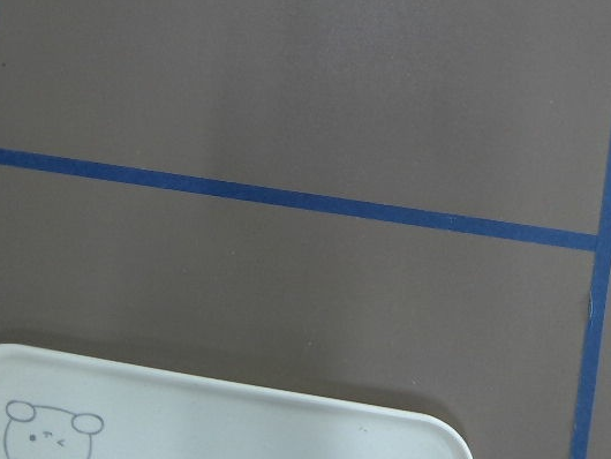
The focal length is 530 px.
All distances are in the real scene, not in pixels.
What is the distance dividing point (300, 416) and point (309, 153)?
0.523ft

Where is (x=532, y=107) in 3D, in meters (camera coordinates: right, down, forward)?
(0.139, -0.075, 0.322)

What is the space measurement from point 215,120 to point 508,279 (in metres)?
0.205

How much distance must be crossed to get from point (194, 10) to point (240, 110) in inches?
2.74

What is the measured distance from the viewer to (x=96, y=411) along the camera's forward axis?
32.7 cm

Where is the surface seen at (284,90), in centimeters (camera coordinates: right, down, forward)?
(-1.3, -8.6, 32.9)

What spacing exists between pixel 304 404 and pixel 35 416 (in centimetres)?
16.4

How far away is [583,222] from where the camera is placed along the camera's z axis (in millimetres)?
320

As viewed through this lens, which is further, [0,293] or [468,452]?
[0,293]

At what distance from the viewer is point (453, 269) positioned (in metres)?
0.323

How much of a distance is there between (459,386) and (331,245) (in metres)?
0.115

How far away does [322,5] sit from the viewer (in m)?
0.329

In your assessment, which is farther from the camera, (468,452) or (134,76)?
(134,76)

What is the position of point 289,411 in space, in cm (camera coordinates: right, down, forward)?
(-0.9, 10.9, 32.2)

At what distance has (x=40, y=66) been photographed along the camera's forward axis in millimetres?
336

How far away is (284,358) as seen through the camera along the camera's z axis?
327 mm

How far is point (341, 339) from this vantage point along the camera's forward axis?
32.5 cm

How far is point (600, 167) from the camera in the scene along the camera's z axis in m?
0.320

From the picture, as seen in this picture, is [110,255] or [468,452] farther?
[110,255]

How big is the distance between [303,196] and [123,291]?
125 millimetres

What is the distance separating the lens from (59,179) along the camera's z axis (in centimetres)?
33.5
